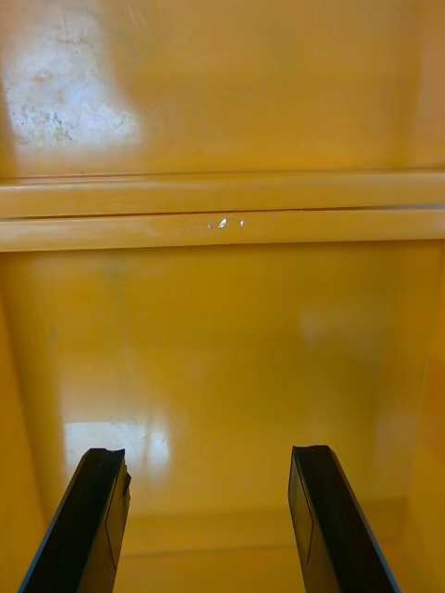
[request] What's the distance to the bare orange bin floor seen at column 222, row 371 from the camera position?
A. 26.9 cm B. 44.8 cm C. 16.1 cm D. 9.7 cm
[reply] A. 26.9 cm
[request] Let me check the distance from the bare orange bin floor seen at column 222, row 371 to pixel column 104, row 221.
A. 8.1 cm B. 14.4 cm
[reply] B. 14.4 cm
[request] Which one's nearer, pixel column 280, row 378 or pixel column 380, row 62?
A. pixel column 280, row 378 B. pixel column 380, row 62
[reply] B. pixel column 380, row 62
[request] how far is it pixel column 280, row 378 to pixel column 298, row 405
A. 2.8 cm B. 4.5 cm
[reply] A. 2.8 cm
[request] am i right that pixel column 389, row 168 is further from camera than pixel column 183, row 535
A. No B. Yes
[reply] A. No
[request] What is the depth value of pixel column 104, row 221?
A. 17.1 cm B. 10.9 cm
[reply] A. 17.1 cm
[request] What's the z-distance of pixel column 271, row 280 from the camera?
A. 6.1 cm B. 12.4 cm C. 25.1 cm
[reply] C. 25.1 cm
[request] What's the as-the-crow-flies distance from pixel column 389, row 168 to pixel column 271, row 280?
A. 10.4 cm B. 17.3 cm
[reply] A. 10.4 cm
